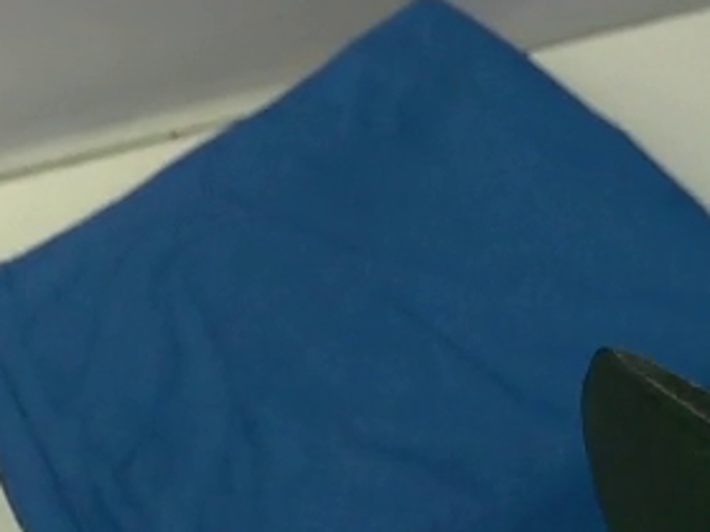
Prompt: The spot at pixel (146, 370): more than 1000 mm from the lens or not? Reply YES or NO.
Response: NO.

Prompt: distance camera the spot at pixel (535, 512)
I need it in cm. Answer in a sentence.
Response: The spot at pixel (535, 512) has a depth from the camera of 44.9 cm.

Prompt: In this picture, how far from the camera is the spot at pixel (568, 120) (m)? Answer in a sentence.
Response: Along the camera's viewing axis, the spot at pixel (568, 120) is 0.555 m out.

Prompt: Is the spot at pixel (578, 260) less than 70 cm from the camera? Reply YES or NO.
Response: YES.

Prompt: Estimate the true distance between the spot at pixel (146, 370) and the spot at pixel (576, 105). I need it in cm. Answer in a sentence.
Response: The Euclidean distance from the spot at pixel (146, 370) to the spot at pixel (576, 105) measures 27.6 cm.

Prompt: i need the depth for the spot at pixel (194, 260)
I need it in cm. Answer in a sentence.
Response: From the viewpoint of this photo, the spot at pixel (194, 260) is 55.8 cm away.

